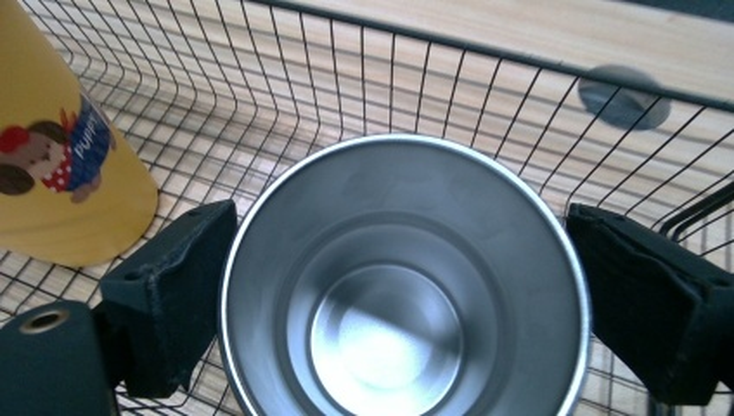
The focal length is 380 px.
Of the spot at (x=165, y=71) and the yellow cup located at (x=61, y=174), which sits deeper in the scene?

The spot at (x=165, y=71)

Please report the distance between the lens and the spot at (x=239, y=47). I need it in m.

0.238 m

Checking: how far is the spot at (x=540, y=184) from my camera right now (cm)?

18.9 cm

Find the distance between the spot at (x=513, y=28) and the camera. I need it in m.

0.240 m

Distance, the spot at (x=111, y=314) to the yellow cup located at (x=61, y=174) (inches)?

3.7 in

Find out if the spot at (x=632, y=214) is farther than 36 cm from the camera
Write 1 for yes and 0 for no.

0

